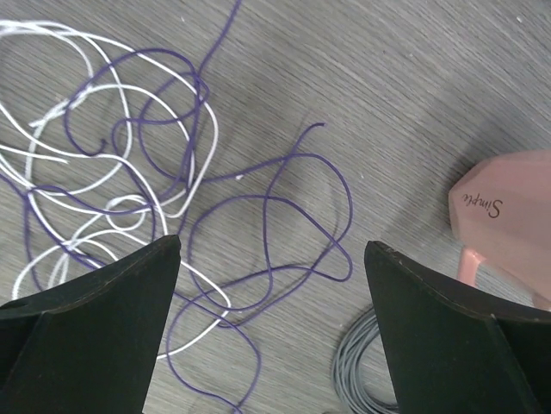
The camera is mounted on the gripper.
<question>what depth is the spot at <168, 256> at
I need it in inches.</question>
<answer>It's 5.3 inches away.</answer>
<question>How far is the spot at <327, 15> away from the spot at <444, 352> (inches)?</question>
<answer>Roughly 7.6 inches.</answer>
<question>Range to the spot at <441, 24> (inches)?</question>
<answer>8.2 inches from the camera.</answer>
